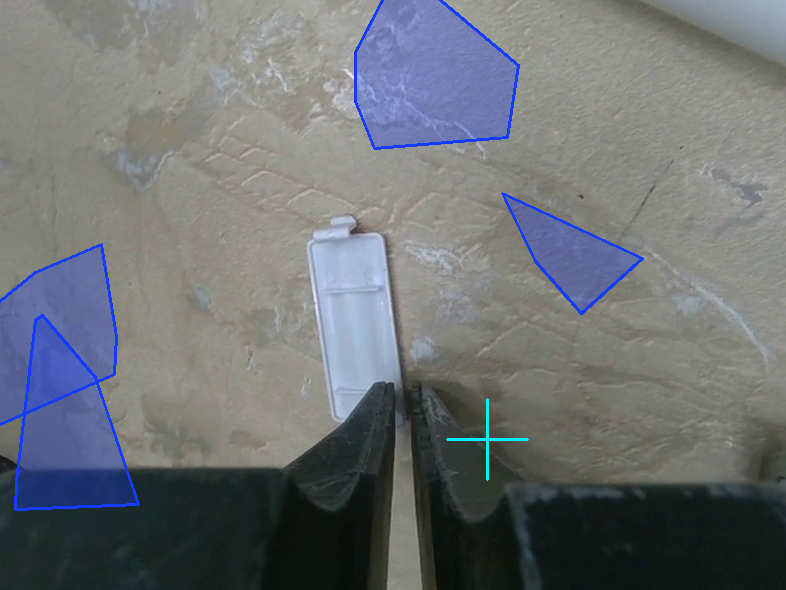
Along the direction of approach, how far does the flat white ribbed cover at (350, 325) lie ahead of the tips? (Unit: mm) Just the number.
18
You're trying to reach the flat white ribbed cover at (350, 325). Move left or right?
left
